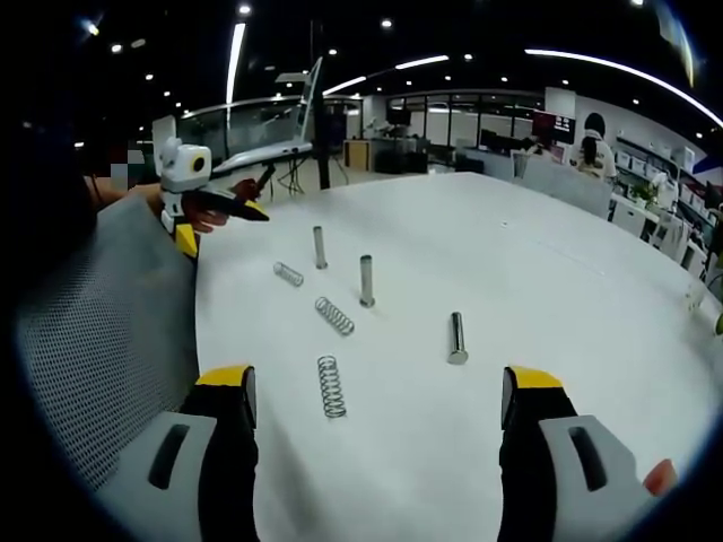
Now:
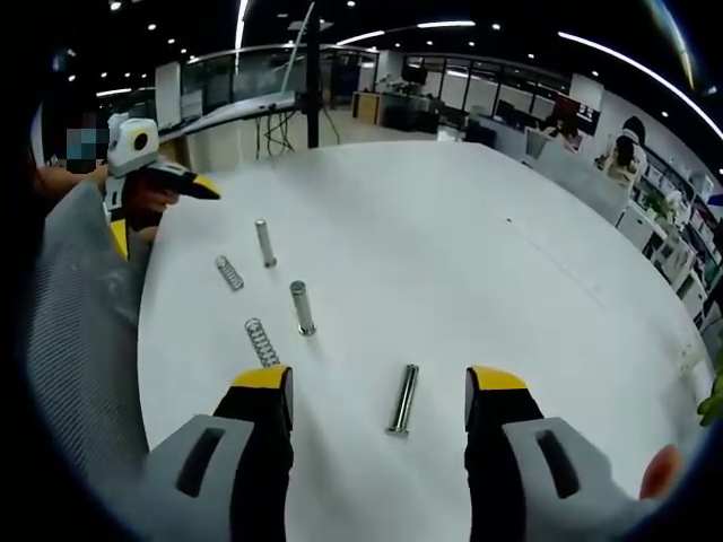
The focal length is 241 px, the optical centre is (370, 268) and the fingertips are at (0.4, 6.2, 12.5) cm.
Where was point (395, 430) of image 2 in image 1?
[457, 352]
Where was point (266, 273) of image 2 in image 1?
[320, 273]
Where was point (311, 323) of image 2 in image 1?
[371, 296]
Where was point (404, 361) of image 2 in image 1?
[449, 313]
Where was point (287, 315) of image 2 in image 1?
[348, 296]
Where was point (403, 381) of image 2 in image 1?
[453, 323]
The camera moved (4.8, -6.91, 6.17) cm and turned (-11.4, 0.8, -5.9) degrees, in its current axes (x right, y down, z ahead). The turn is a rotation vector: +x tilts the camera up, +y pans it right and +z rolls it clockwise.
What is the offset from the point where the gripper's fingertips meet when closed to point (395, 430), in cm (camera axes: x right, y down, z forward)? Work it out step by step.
In image 1: (457, 352)
Lens distortion: too large to triangulate
Depth by eye ~ 13.4 cm
Right of the camera ~ 1.7 cm
Down from the camera ~ 10.9 cm
Offset = (right, down, depth) - fingertips = (1.7, 10.9, 13.4) - (0.4, 6.2, 12.5) = (1.3, 4.7, 0.9) cm
Would closing now pinch that exact spot? no
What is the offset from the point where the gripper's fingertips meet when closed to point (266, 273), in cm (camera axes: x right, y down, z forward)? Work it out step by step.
In image 1: (320, 273)
Lens distortion: small
Without the rotation = (320, 273) rotated by (11.4, -0.8, 5.9) degrees = (318, 219)
Shift in y = 219 - 273 = -54 px
Pixels from centre = 219 - 268 = -49 px
Depth = (focal length * move down - pixels from centre * move ahead) / shift = (241 * (-6.91) - (-49) * 6.17) / (-54) = (-1665.31 - (-302.33)) / (-54) = -1362.98 / (-54) = 25.2 cm
Right of the camera ~ -11.7 cm
Down from the camera ~ 0.6 cm
Offset = (right, down, depth) - fingertips = (-11.7, 0.6, 25.2) - (0.4, 6.2, 12.5) = (-12.1, -5.6, 12.7) cm
Would closing now pinch that exact spot? no
